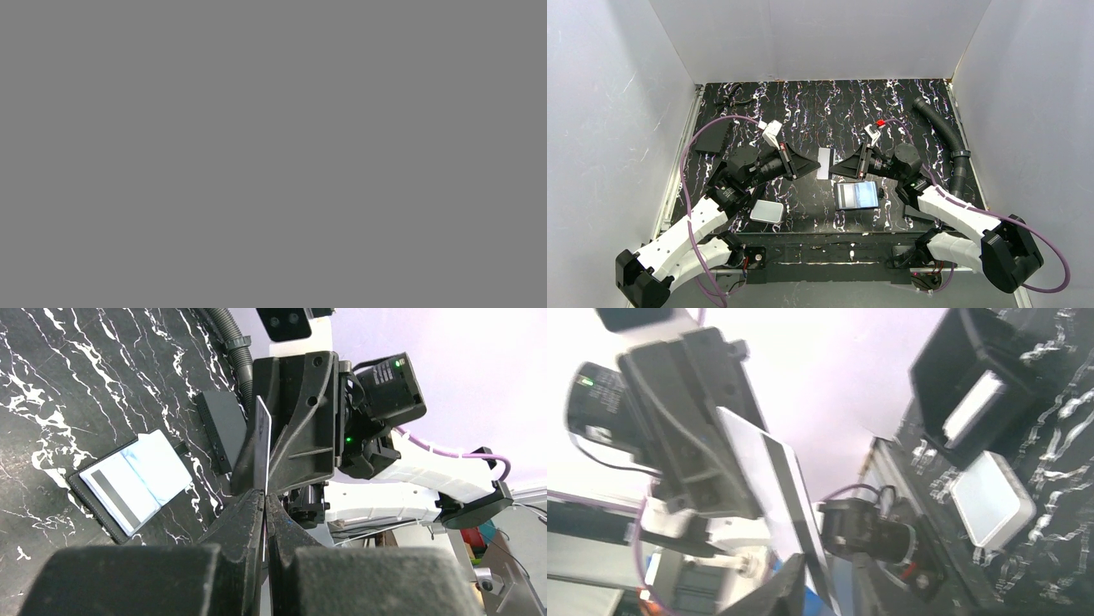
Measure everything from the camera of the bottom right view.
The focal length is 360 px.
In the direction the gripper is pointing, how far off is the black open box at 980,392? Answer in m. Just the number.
0.268

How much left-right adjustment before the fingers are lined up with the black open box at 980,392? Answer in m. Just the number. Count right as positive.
0.165

